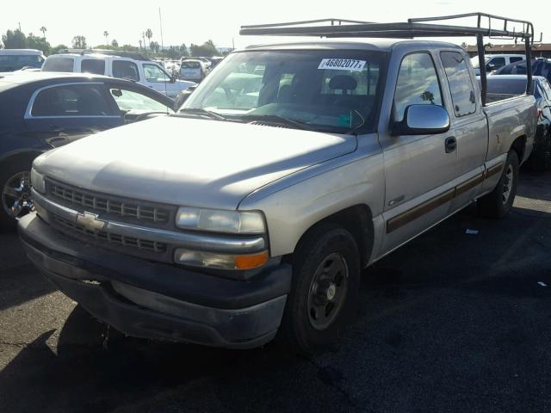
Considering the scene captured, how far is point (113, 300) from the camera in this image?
9.66 feet

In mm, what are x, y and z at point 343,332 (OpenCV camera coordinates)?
(453, 835, 3811)

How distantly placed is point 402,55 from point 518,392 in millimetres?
2340

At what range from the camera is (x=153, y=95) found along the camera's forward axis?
6852 mm

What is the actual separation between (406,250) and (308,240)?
258 centimetres

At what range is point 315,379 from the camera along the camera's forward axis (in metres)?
3.27

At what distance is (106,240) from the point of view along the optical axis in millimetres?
3059

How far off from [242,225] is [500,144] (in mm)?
3884

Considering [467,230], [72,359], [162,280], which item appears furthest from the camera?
[467,230]

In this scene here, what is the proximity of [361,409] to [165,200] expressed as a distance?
148 centimetres

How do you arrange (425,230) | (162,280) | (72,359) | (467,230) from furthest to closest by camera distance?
(467,230) > (425,230) > (72,359) > (162,280)

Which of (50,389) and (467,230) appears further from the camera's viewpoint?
(467,230)

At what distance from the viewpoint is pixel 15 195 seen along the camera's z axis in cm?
566

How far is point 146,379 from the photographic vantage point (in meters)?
3.22

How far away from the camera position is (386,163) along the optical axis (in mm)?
3734

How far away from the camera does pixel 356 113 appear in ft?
12.5

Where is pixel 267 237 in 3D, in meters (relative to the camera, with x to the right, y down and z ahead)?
(-0.04, 0.16, 2.84)

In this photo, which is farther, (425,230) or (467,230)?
(467,230)

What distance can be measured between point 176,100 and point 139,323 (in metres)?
2.69

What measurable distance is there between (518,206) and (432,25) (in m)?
3.63

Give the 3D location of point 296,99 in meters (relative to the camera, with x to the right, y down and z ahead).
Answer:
(0.15, -0.75, 4.02)

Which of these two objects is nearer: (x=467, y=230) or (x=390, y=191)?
(x=390, y=191)

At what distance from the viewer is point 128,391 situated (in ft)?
10.2
